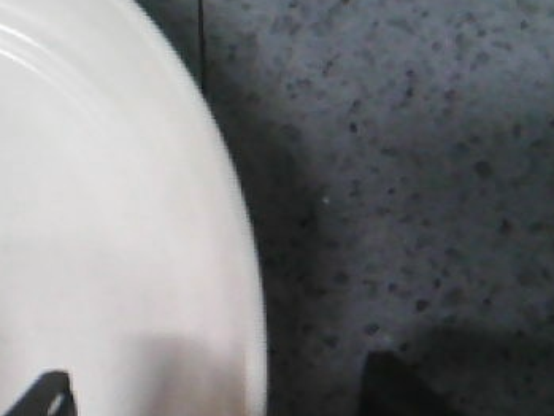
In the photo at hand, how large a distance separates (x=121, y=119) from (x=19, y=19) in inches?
1.30

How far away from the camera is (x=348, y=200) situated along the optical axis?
142mm

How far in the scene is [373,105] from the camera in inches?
5.77

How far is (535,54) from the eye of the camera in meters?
0.14

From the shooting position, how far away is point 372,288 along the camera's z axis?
13.7cm

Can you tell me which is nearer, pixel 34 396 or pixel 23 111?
pixel 34 396

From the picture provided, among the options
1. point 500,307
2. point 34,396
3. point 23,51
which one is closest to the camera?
point 34,396

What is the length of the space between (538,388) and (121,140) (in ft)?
0.27

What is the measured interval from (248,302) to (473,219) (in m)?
0.05

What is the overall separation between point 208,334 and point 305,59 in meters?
0.06

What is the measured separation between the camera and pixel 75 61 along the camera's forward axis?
0.15 meters

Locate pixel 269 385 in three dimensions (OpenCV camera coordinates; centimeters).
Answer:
(-0.1, 3.1, 13.6)

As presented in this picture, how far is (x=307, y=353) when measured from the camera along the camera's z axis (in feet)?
0.45

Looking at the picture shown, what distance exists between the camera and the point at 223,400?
11.6cm

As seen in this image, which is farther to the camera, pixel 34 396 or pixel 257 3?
pixel 257 3

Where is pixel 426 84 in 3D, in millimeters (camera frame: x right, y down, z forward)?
(27, -23, 146)

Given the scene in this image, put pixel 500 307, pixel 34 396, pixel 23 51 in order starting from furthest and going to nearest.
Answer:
pixel 23 51, pixel 500 307, pixel 34 396

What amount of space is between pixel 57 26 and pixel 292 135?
0.161 feet

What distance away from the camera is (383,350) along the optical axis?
0.439 ft

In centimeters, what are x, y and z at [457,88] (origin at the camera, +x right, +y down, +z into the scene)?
(3.3, -2.2, 14.4)

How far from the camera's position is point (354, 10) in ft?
0.50

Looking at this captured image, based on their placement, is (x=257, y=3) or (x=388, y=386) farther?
(x=257, y=3)

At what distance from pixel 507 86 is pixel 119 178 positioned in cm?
7.2
